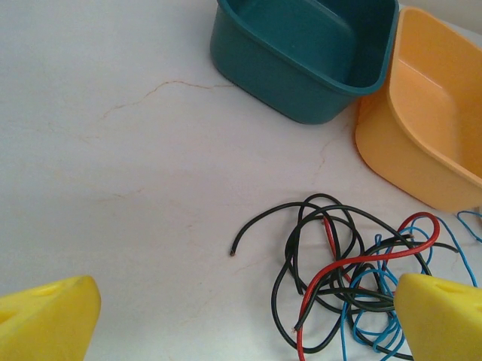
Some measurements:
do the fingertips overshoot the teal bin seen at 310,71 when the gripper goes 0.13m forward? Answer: no
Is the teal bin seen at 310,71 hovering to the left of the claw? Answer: no
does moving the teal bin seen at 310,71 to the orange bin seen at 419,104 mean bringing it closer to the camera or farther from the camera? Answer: farther
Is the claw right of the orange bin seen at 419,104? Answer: no
